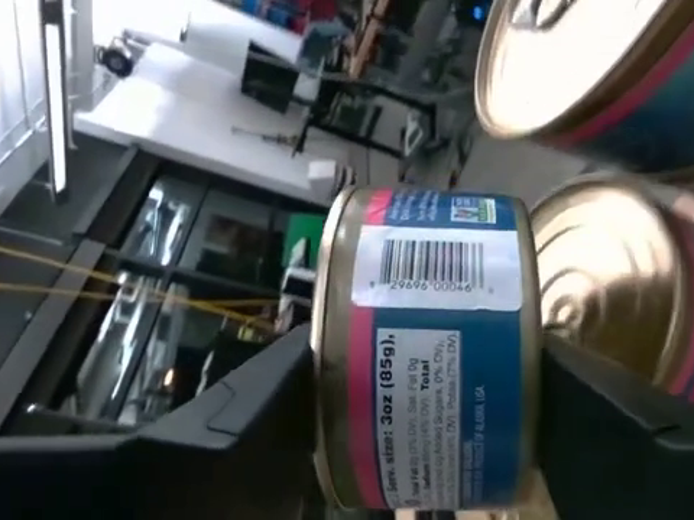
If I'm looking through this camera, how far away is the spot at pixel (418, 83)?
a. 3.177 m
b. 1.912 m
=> a
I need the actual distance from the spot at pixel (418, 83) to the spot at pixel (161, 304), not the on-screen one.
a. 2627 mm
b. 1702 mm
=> a
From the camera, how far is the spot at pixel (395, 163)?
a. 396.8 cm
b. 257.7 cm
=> a
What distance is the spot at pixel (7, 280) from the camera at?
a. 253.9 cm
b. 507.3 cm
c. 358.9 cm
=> c
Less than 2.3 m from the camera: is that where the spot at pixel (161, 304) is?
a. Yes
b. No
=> b
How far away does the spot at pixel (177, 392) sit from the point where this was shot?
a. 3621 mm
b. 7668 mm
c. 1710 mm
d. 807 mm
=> a
